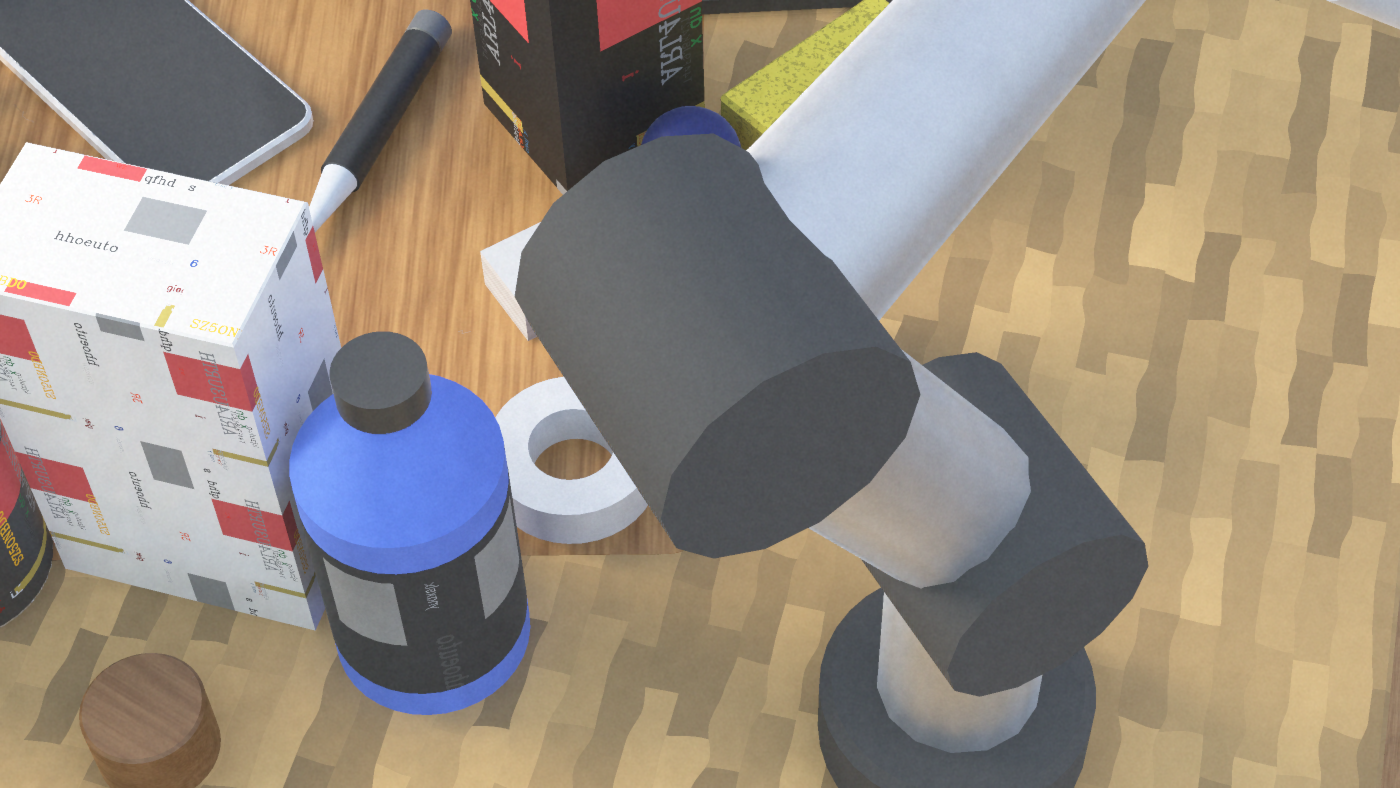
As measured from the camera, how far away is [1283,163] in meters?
0.987

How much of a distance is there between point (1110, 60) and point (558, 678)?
37.3 centimetres

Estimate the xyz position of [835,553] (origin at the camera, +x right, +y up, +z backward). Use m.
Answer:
(0.049, -0.058, -0.879)

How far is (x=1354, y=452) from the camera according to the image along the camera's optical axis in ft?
2.954

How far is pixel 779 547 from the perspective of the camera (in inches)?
34.68

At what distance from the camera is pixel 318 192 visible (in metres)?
0.970

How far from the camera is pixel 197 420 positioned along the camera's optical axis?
77.0 centimetres

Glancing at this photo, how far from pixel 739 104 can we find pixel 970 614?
1.119 ft

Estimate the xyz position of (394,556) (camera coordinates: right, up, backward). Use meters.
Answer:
(-0.096, -0.051, -0.760)

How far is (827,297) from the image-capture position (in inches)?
22.01

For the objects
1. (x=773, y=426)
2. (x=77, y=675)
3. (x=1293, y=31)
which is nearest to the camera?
(x=773, y=426)

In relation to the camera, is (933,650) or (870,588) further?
(870,588)

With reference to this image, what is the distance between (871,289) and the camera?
1.954 ft

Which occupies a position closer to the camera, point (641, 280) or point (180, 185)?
point (641, 280)

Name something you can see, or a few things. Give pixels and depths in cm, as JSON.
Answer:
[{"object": "bottle", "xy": [411, 530], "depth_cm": 75.5}, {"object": "marker", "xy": [379, 112], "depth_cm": 99.2}]

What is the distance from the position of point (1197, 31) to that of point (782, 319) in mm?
540

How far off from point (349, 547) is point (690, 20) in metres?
0.291

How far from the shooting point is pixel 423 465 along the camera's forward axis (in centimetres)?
75.1
